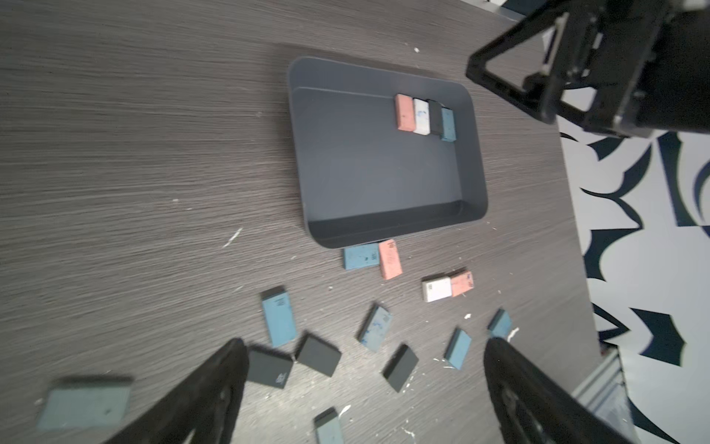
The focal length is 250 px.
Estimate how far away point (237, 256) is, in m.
0.24
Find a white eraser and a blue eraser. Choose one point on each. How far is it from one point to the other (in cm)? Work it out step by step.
White eraser: pixel (422, 128), depth: about 35.3 cm
Blue eraser: pixel (457, 350), depth: about 35.0 cm
Gap in the image plane: about 29.8 cm
Depth gap = 35.3 - 35.0 = 0.3 cm
Distance = sqrt(gap in the image plane^2 + depth gap^2) = sqrt(29.8^2 + 0.3^2) = 29.8 cm
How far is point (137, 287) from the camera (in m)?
0.21
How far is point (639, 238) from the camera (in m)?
0.53
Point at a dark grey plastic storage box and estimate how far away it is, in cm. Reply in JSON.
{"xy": [388, 182], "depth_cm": 33.1}
